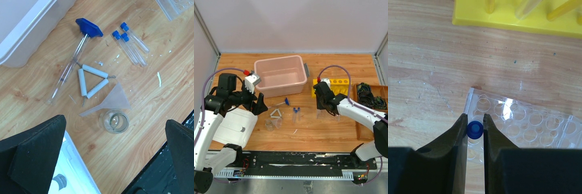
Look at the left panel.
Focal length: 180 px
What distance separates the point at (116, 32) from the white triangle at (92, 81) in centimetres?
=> 11.4 cm
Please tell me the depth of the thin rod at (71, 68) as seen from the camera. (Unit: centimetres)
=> 35.9 cm
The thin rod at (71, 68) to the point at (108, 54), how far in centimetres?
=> 8.4 cm
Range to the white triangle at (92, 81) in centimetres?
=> 36.3 cm
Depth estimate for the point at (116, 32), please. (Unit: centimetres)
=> 36.4 cm
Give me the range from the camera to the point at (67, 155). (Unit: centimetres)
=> 34.2 cm
